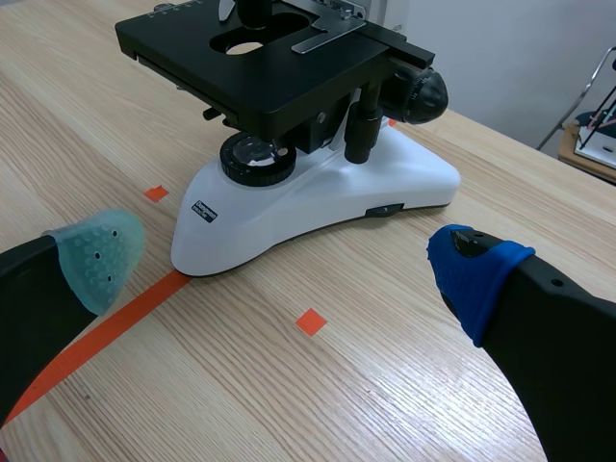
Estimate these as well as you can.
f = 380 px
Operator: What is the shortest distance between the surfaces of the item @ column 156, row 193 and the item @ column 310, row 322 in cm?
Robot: 19.7
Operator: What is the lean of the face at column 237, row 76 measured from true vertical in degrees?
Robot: 89
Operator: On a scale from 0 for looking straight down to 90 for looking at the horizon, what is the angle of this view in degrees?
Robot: 39
